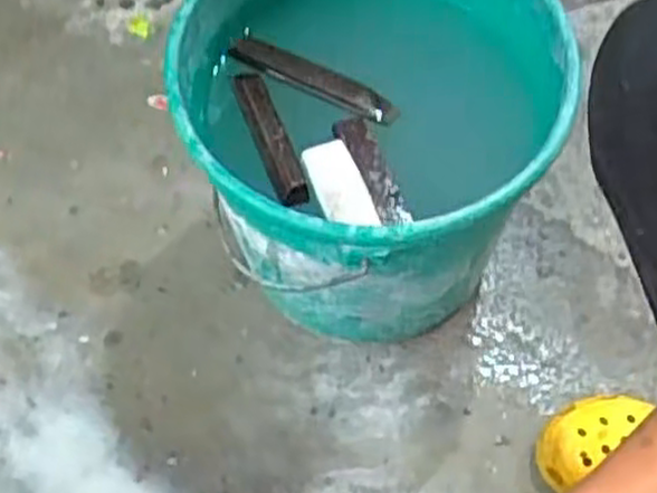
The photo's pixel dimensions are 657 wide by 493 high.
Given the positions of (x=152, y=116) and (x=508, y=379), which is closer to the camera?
(x=508, y=379)

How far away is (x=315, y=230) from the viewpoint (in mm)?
528

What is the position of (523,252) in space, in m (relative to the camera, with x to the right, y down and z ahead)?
(0.181, 0.005, 0.792)

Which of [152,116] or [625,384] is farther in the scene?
[152,116]

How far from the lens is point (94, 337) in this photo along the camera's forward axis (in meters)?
0.76

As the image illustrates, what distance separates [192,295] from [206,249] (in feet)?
0.15

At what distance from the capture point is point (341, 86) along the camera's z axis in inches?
25.75

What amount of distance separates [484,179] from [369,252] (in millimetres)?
350

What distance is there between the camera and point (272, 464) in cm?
71.1

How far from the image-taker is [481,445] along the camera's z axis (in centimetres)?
71.5

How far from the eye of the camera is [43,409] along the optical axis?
29.07 inches

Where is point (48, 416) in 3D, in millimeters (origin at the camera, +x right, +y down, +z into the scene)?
(-233, 142, 735)

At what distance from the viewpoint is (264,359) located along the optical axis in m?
0.75

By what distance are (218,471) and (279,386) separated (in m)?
0.09

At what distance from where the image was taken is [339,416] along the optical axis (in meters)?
0.72

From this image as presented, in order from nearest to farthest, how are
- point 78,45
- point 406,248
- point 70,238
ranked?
1. point 406,248
2. point 70,238
3. point 78,45

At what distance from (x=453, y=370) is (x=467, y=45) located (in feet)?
0.91

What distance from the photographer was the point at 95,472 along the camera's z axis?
27.97 inches

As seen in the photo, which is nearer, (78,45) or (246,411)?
(246,411)

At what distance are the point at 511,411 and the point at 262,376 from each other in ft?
0.71

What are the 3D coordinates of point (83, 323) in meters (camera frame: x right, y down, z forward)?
(-0.214, 0.067, 0.766)

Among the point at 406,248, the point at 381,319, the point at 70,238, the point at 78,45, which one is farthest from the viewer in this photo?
the point at 78,45

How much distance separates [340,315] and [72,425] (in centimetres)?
24.5
